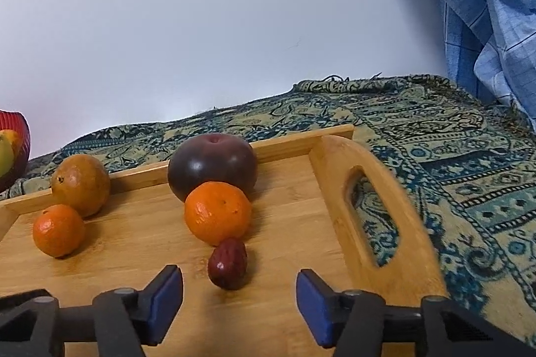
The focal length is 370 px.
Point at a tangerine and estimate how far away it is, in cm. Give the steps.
Position in the image: (215, 207)
Edges: (184, 213), (251, 213)
Apparent size = 251 - 184 = 67 px
Physical size: about 4.0 cm
Distance from the camera = focal length * physical size / apparent size = 370 * 4.0 / 67 = 22.1 cm
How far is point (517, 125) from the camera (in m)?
0.319
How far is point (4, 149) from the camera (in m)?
0.447
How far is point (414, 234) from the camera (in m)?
0.155
